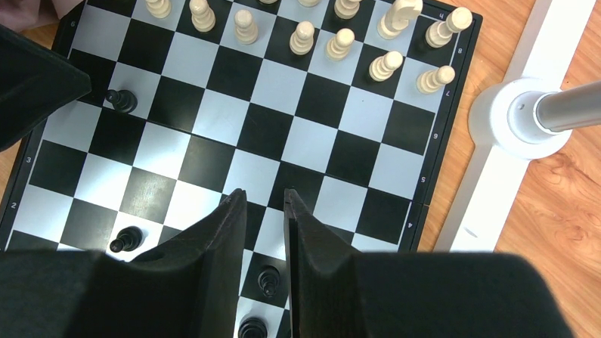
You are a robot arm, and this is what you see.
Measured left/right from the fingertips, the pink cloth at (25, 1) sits 0.15 m left.
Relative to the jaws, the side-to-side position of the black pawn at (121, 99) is 0.09 m left.
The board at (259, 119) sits 0.09 m from the gripper's fingertips.
